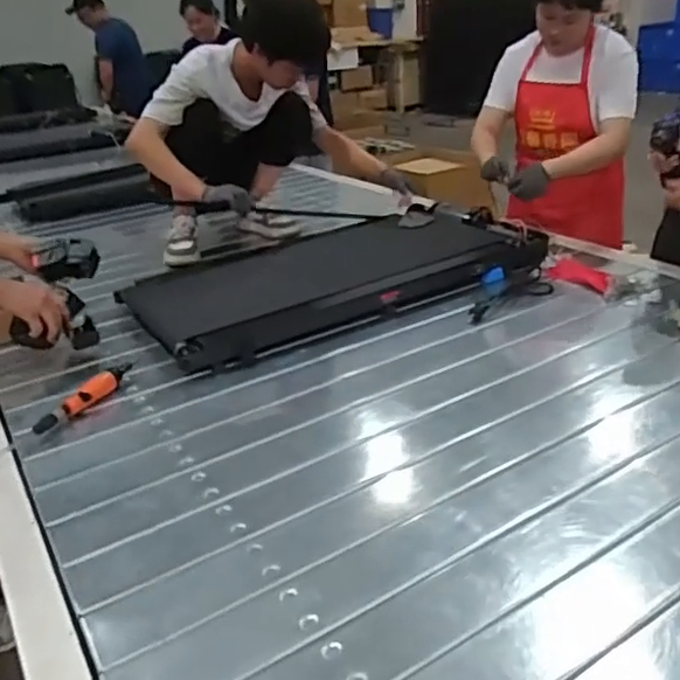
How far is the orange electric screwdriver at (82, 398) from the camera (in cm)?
133.3
